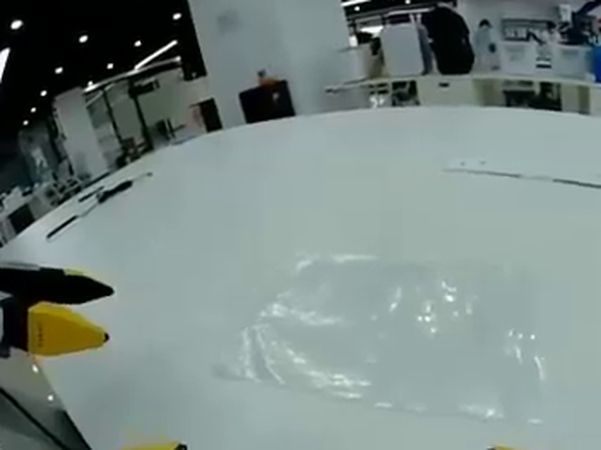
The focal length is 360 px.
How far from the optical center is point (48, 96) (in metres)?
3.888

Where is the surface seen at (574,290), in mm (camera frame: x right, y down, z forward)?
(235, 49, 242)

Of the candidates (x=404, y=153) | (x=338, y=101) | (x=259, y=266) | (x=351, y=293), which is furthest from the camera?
(x=338, y=101)

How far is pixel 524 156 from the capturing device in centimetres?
54.2

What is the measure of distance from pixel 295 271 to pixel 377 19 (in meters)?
5.167

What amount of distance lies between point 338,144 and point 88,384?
0.711 metres

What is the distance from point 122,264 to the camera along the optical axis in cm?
52.2

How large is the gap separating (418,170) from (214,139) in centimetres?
105.4

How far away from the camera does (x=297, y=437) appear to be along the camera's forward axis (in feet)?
0.655

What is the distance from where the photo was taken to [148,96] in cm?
469.5

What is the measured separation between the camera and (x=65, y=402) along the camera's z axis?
26.8 cm

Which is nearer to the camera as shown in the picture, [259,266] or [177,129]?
[259,266]

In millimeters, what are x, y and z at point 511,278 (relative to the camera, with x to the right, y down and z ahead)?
(187, 44, 281)

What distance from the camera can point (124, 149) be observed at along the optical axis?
182.58 inches

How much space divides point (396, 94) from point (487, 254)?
238.9 cm

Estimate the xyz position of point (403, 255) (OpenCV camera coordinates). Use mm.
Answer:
(104, 30, 355)

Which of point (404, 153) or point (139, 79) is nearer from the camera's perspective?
point (404, 153)

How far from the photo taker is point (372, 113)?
113.8cm

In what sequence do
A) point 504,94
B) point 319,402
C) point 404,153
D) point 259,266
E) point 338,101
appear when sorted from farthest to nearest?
point 504,94 → point 338,101 → point 404,153 → point 259,266 → point 319,402

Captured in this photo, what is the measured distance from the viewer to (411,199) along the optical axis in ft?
1.548

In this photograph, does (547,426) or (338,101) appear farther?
(338,101)

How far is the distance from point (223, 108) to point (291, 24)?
2.671ft

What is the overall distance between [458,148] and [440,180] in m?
0.179
